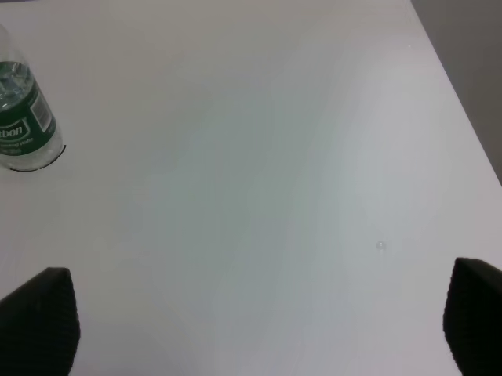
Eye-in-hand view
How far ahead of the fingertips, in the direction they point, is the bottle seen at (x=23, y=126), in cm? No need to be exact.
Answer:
28
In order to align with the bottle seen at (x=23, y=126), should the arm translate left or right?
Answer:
left
